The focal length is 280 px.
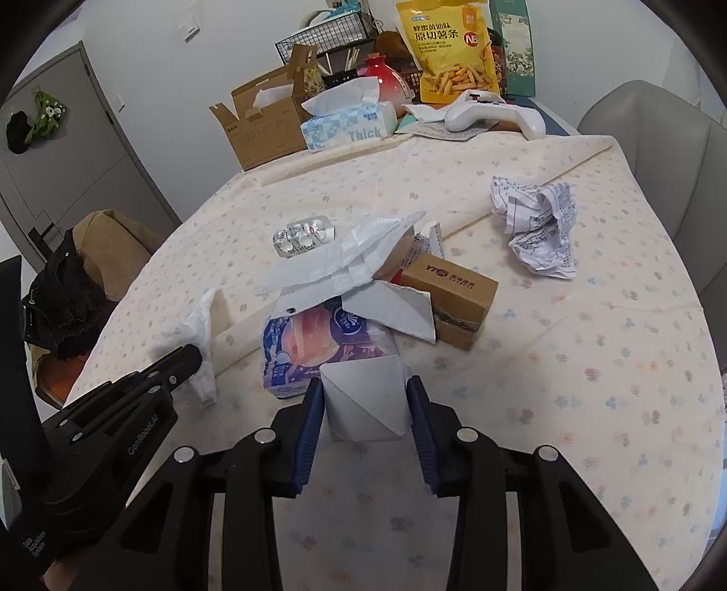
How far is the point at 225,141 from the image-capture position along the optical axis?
37.04 inches

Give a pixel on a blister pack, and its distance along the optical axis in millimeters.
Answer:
(303, 234), 217 millimeters

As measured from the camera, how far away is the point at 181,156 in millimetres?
1035

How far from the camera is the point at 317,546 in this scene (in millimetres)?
100

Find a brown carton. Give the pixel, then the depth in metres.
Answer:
(449,290), 0.124 metres

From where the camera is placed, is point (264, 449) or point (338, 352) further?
point (338, 352)

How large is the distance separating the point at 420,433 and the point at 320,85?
0.74 m

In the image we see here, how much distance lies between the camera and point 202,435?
15.3cm

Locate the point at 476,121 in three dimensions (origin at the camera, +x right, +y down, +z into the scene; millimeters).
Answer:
(173, -292, 328)

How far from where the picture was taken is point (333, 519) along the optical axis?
0.354 ft

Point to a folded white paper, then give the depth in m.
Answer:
(364, 402), 0.111 m

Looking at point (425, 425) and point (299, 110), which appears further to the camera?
point (299, 110)

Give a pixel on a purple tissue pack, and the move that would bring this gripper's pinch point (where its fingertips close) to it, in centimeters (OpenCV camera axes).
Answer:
(317, 345), offset (-2.6, -1.8, 2.4)

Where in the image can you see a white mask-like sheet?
(345, 255)

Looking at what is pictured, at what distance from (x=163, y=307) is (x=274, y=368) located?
21.7 cm

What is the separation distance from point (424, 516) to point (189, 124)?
147.0 centimetres

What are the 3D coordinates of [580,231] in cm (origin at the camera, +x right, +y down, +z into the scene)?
(17.9, -6.7, 17.2)

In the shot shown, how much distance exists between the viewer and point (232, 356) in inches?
7.16

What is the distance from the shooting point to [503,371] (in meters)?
0.13

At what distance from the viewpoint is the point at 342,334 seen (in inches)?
6.00

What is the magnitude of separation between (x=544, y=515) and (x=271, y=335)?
160 millimetres

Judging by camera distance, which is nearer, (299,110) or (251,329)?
(251,329)

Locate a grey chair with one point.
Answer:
[658, 150]
